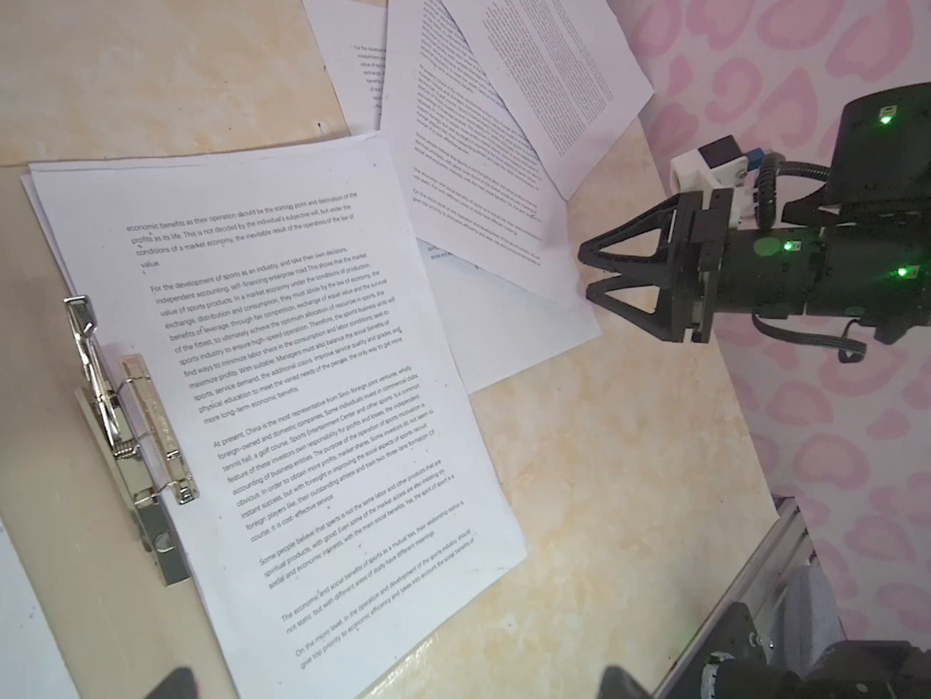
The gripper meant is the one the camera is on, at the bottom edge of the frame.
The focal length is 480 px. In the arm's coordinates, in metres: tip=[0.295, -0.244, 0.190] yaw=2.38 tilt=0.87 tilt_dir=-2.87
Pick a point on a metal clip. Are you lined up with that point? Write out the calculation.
Metal clip: at (133, 430)
Where the gripper would land if lowered vertically: (205, 608)
Error right in the picture ≈ -0.042 m
Error up in the picture ≈ 0.079 m
Picture right, in the arm's axes = (cos(yaw), sin(yaw)) = (cos(2.38), sin(2.38)) = (-0.724, 0.690)
Picture up, in the arm's axes = (-sin(yaw), cos(yaw)) = (-0.690, -0.724)
Move = error right × picture right + error up × picture up = -0.042 × (-0.724, 0.690) + 0.079 × (-0.690, -0.724) = (-0.024, -0.086) m
New position = tip + move = (0.295, -0.244) + (-0.024, -0.086) = (0.271, -0.330) m
Distance to move = √((-0.024)² + (-0.086)²) = 0.089 m
Lined up (within 0.02 m)? 0.089 ≥ 0.02, so no
